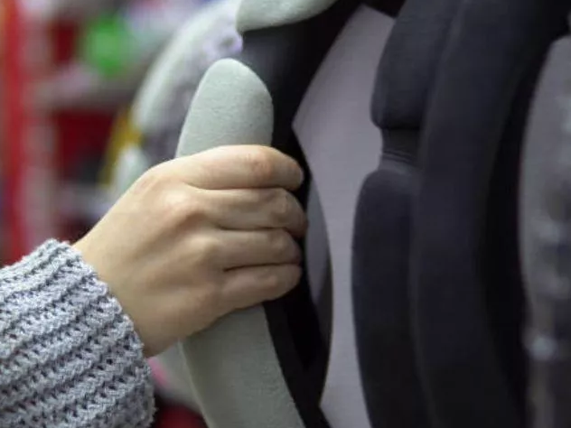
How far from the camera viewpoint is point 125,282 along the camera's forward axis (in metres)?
0.59

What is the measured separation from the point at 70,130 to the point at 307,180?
195cm

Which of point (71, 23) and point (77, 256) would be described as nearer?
point (77, 256)

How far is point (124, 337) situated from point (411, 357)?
0.17 meters

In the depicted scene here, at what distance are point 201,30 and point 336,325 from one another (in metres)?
0.39

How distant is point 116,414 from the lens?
58cm

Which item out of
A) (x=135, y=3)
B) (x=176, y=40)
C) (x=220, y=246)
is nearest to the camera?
(x=220, y=246)

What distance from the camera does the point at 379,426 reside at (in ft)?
1.81

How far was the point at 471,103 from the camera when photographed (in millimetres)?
467

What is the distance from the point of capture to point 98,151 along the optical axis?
2.50 meters

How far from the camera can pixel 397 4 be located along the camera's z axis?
606 mm

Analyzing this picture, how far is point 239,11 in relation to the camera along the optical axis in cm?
61

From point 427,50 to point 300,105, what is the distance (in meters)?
0.12

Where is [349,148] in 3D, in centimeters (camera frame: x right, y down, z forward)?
(4, -4, 62)

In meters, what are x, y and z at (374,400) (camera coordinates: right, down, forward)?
(0.05, 0.10, 0.55)

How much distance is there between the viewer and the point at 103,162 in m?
2.38

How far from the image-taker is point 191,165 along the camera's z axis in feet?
1.94

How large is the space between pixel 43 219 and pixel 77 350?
191 centimetres

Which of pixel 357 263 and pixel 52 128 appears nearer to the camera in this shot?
pixel 357 263

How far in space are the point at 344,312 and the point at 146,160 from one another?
42 cm

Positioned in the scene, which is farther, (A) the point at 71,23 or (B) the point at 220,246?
(A) the point at 71,23

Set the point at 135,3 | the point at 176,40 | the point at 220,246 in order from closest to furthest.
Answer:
the point at 220,246 → the point at 176,40 → the point at 135,3

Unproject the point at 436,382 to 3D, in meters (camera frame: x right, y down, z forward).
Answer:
(0.07, 0.08, 0.46)
